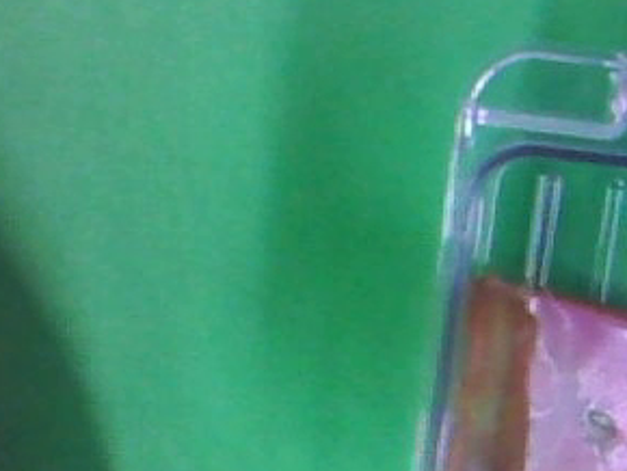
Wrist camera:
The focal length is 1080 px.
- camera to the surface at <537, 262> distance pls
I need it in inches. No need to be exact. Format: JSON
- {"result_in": 7}
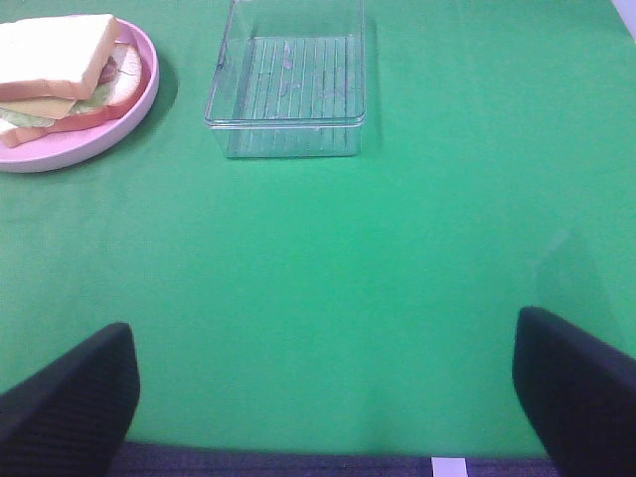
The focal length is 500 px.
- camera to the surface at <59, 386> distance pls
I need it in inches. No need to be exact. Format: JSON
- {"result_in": 3}
